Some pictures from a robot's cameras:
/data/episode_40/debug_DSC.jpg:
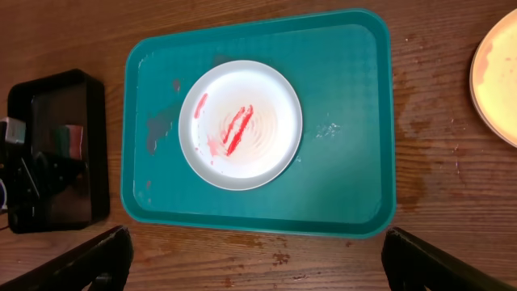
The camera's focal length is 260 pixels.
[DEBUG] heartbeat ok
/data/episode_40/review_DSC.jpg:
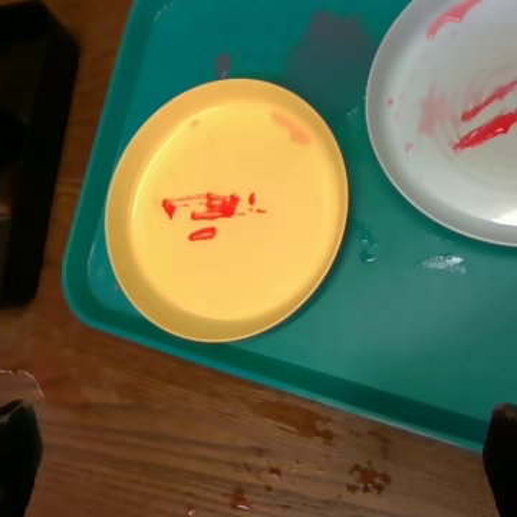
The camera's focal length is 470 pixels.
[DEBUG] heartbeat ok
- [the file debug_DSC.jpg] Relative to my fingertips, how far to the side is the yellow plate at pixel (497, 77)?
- 27.9 cm to the right
